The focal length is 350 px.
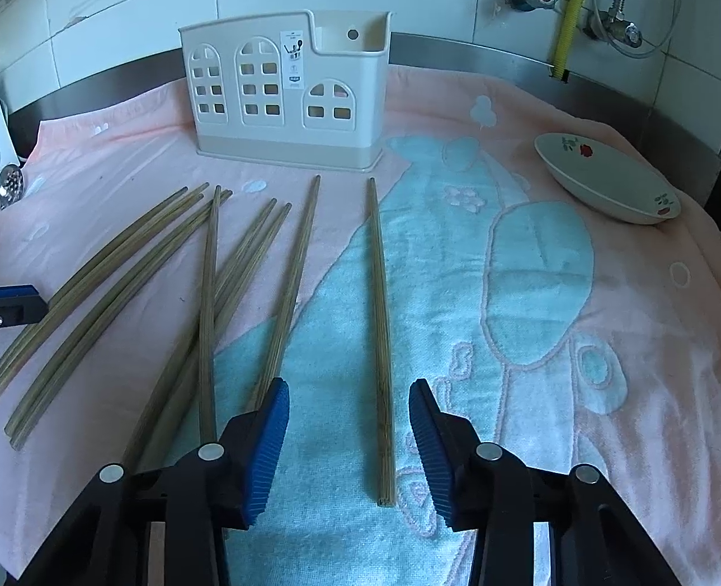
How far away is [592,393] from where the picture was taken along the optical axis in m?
0.145

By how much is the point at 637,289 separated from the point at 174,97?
53.8 centimetres

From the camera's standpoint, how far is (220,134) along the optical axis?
29.1 centimetres

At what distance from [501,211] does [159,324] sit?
25.6 cm

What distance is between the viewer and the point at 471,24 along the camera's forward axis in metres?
0.320

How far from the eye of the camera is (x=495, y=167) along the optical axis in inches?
12.57

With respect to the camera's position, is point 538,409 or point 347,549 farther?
point 538,409

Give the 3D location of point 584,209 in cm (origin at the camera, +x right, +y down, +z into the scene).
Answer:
(21.5, -8.1, 27.3)

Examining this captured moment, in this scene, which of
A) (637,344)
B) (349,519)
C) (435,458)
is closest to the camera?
(435,458)

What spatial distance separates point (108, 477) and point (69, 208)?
333mm

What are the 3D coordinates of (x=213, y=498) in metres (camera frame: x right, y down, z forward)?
(-0.032, 0.045, 0.060)

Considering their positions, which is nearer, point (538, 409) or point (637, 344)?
point (538, 409)

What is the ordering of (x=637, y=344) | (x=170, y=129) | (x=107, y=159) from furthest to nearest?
1. (x=170, y=129)
2. (x=107, y=159)
3. (x=637, y=344)

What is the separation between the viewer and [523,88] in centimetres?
35.0

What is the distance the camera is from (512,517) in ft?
0.174

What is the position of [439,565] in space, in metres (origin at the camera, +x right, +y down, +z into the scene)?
(0.031, 0.100, 0.095)

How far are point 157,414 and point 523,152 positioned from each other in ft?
1.358

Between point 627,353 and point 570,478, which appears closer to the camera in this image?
point 570,478

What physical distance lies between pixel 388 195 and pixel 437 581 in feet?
0.819

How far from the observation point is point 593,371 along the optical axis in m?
0.155

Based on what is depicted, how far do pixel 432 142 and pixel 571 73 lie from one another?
0.240 meters

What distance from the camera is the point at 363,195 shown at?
25.9cm

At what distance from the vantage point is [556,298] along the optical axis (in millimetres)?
190
